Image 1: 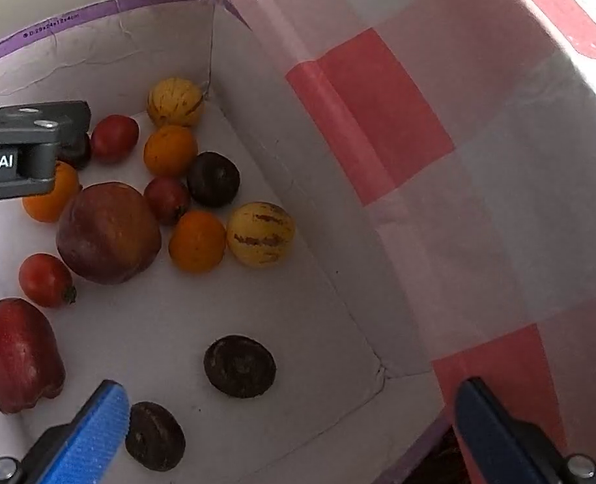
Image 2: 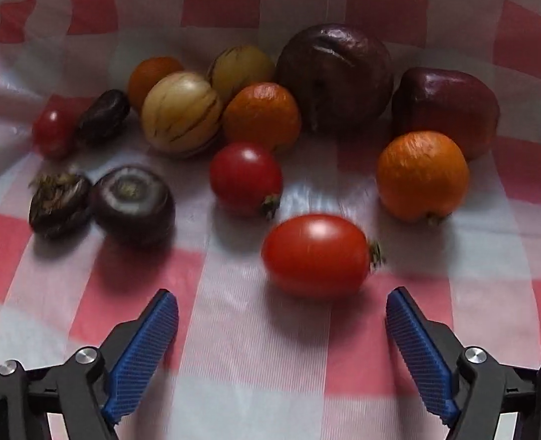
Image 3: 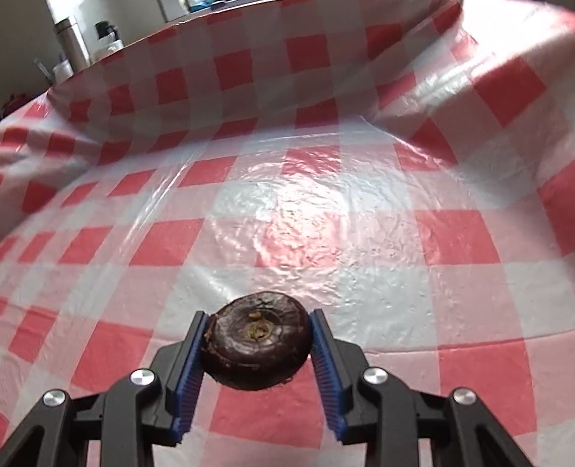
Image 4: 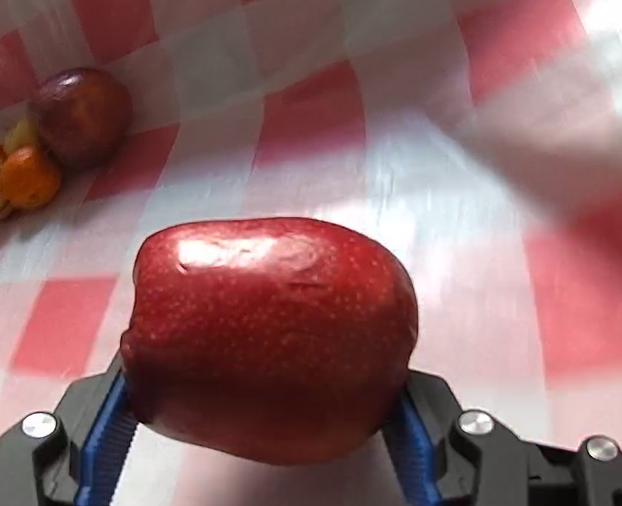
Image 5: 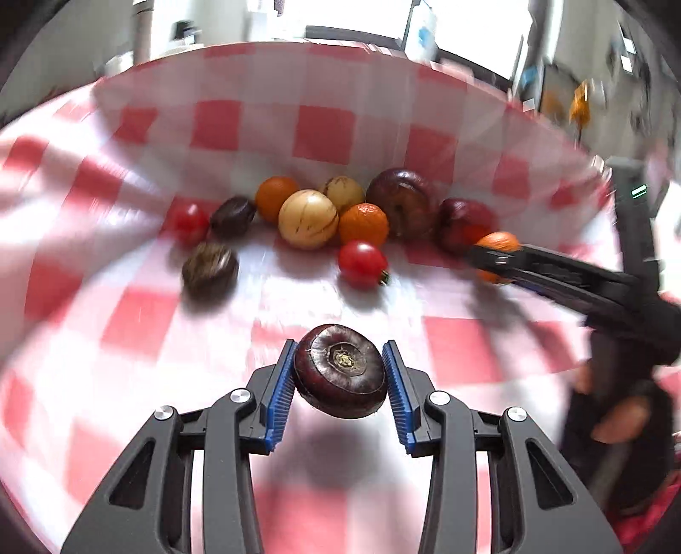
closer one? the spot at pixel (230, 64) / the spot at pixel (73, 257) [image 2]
the spot at pixel (73, 257)
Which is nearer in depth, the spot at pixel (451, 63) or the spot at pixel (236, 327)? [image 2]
the spot at pixel (236, 327)
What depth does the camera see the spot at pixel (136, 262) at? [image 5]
approx. 171 mm
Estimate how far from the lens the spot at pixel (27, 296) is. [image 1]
approx. 232 mm
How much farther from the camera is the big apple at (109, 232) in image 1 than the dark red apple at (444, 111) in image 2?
83 mm
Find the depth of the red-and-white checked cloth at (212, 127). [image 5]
approx. 206 mm
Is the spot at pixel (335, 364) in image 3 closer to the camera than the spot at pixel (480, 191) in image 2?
yes
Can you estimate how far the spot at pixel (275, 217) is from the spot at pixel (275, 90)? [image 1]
approx. 84 mm
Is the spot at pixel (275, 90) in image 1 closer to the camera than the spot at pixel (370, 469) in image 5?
no
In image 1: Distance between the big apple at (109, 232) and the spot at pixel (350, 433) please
approx. 191 mm
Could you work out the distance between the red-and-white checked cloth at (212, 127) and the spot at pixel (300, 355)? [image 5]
approx. 241 mm
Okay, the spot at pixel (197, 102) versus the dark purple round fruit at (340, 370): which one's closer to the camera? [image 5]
the dark purple round fruit at (340, 370)
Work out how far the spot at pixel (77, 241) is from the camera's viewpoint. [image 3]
approx. 277 mm
